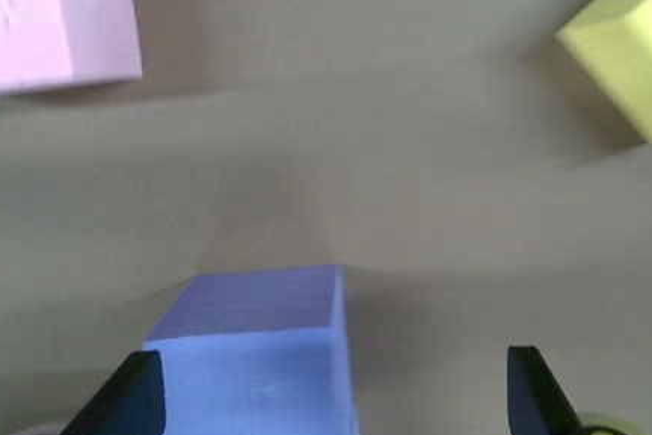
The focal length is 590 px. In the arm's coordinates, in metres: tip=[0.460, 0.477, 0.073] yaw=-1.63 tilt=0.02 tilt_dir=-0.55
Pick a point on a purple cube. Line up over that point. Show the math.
Purple cube: pixel (258, 394)
Where the gripper would land: (338, 343)
Gap right in the picture ~ -0.023 m
Gap up in the picture ~ -0.014 m
Picture right, in the arm's axes = (cos(yaw), sin(yaw)) = (cos(-1.63), sin(-1.63)) = (-0.059, -0.998)
Picture up, in the arm's axes = (-sin(yaw), cos(yaw)) = (0.998, -0.059)
Move = gap right * picture right + gap up * picture up = -0.023 * (-0.059, -0.998) + (-0.014) * (0.998, -0.059) = (-0.013, 0.024) m
Target = tip + move = (0.460, 0.477) + (-0.013, 0.024) = (0.447, 0.501) m
Distance to move = sqrt((-0.013)**2 + 0.024**2) = 0.027 m
Lined up already (within 0.02 m)? 0.027 >= 0.02, so no
